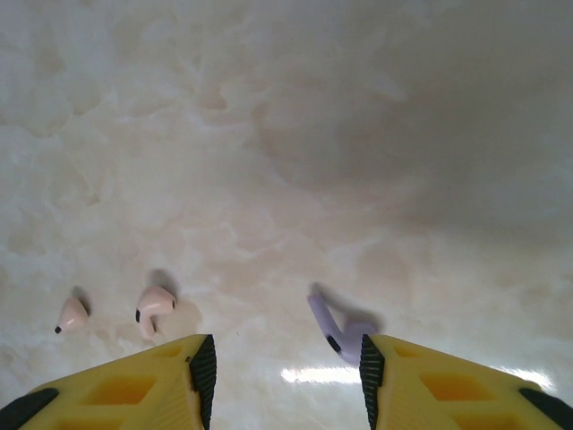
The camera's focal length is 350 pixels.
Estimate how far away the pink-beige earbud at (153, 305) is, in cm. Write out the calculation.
Physical size: about 2.1 cm
Edges: (138, 325), (166, 291)
Apparent size = sqrt((166 - 138)^2 + (325 - 291)^2) = 44 px
Depth = focal length * physical size / apparent size = 350 * 2.1 / 44 = 16.7 cm
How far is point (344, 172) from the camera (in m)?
0.131
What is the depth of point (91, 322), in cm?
19.7
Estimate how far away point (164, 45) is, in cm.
14.9
